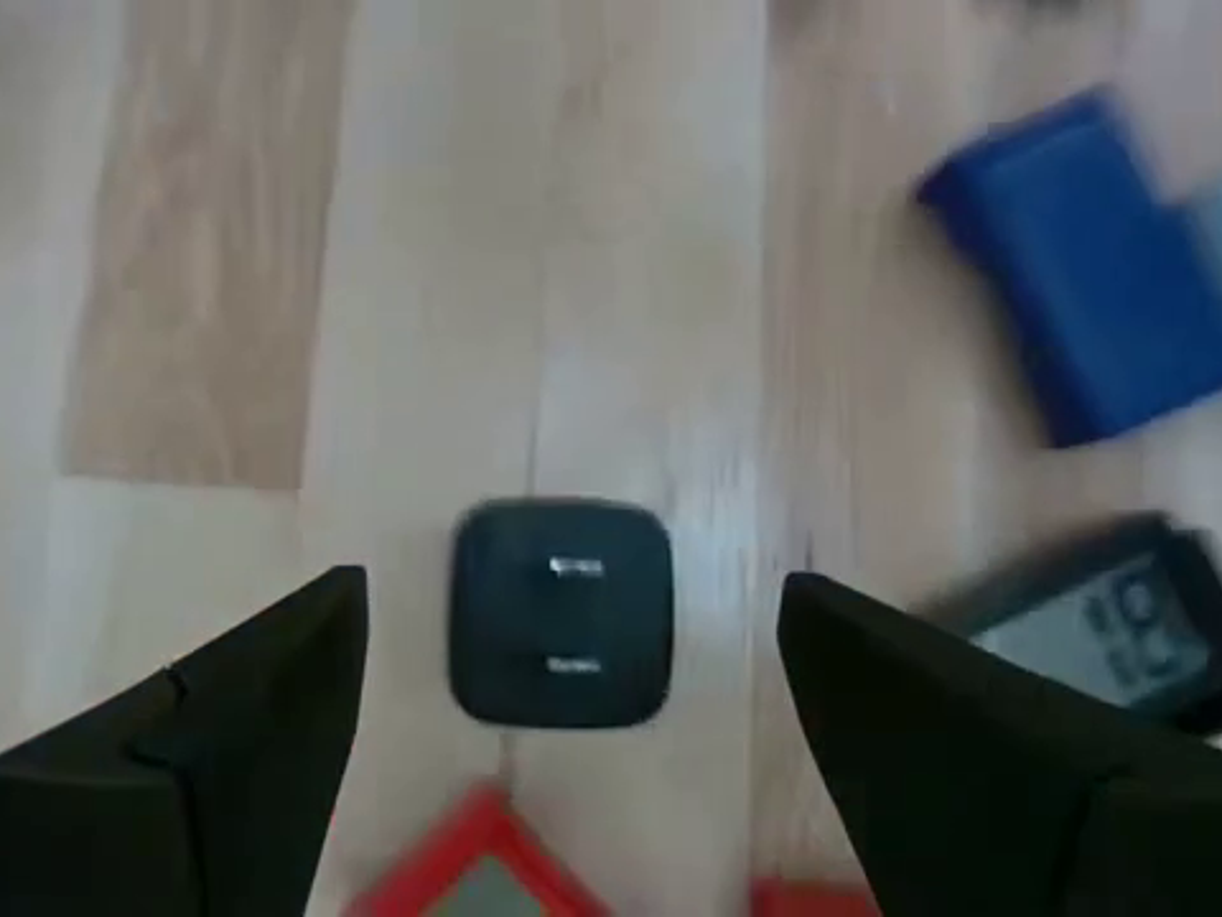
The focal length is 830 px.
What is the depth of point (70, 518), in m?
0.153
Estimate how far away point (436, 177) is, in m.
0.167
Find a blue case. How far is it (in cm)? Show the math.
Position in the image: (1129, 334)
Edge pixels: (1008, 125), (1164, 414)
Apparent size = √((1164 - 1008)² + (414 - 125)²) = 328 px
Real size ≈ 6.1 cm
Depth = focal length × real size / apparent size = 830 × 6.1 / 328 = 15.4 cm
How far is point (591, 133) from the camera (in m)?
0.170
